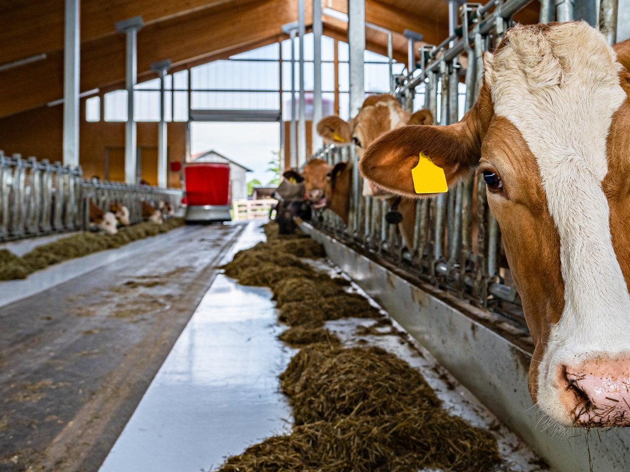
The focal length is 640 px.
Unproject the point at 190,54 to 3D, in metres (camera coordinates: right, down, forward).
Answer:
(-4.93, -7.30, 26.38)

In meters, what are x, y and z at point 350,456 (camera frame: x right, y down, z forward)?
(0.12, 0.73, 2.12)

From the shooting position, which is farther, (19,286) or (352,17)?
(352,17)

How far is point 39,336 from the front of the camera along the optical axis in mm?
4341

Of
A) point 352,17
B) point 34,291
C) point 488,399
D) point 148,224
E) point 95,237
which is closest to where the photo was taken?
point 488,399

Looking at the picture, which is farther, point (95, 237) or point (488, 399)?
point (95, 237)

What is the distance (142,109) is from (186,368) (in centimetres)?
2853

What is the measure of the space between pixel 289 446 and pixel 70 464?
0.77 m

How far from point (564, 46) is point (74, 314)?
14.7ft

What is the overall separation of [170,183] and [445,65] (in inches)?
1053

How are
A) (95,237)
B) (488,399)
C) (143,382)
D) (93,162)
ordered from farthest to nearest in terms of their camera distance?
(93,162), (95,237), (143,382), (488,399)

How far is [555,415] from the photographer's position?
1.10 m

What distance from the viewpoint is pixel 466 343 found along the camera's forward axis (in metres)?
2.80

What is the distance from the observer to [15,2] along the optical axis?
1861cm

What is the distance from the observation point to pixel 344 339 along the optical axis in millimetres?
3857

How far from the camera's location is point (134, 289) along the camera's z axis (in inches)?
257

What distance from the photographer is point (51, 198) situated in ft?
39.2

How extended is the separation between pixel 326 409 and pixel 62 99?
2629 centimetres

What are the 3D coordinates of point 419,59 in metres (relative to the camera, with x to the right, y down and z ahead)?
(0.80, -1.35, 4.80)

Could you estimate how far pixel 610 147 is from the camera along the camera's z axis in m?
1.33

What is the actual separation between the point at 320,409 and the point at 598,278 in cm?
156

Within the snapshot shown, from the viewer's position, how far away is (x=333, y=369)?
9.32 feet

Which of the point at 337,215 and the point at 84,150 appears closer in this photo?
the point at 337,215
